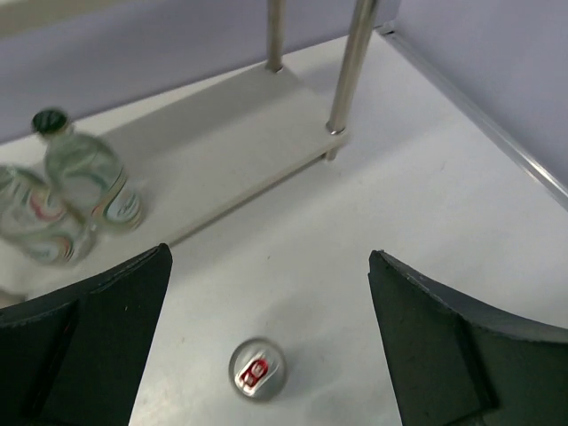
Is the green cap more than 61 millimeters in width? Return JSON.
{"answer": false}
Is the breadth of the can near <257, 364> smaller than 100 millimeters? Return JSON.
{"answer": true}
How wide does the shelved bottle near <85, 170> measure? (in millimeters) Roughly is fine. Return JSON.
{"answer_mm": 63}
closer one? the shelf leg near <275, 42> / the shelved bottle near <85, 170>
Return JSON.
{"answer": "shelved bottle"}
